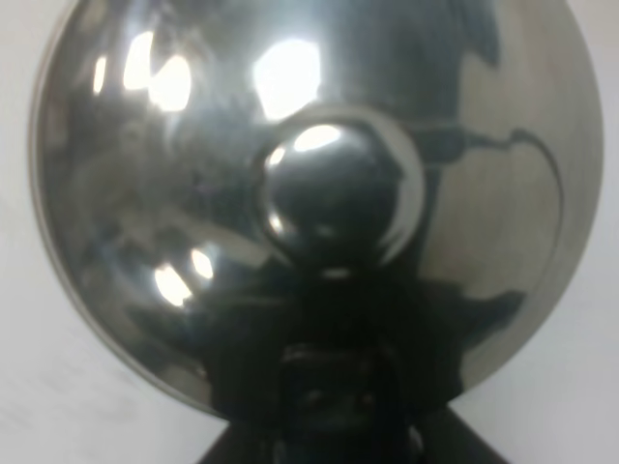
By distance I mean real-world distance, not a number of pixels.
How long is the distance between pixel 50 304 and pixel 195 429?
85 mm

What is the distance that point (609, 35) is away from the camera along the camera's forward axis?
0.373 meters

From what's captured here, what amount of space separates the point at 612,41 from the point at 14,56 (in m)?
0.345

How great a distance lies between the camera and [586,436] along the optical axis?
365mm

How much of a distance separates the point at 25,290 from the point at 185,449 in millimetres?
98

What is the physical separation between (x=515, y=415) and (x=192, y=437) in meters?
0.190

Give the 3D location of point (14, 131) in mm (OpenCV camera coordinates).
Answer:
(-121, -43, 242)

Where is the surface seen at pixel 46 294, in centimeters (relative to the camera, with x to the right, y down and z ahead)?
(-11.0, 2.5, 24.8)

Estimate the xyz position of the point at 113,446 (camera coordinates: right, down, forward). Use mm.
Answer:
(-84, 91, 255)

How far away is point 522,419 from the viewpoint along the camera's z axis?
1.137 ft

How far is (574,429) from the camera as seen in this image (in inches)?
14.26

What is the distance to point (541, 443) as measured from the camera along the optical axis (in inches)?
13.80

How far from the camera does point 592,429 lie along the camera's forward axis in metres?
0.367

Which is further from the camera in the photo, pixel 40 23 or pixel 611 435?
pixel 611 435

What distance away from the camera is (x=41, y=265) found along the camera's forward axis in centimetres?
24.7

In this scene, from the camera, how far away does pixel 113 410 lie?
10.10 inches

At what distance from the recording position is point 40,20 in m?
0.249

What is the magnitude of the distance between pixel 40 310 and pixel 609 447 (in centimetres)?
34.3

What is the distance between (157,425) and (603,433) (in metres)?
0.278
